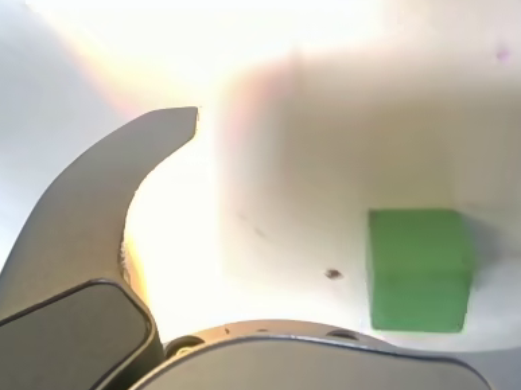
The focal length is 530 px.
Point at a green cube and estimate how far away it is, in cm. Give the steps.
Location: (422, 270)
Edges: (368, 270), (474, 270)
Span in pixels = 474 − 368 = 106 px
Real span ≈ 4.1 cm
Depth = focal length × real span / span in pixels = 530 × 4.1 / 106 = 20.5 cm
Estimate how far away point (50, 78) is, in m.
0.242
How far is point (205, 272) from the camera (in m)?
0.297
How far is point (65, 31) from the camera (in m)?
0.226
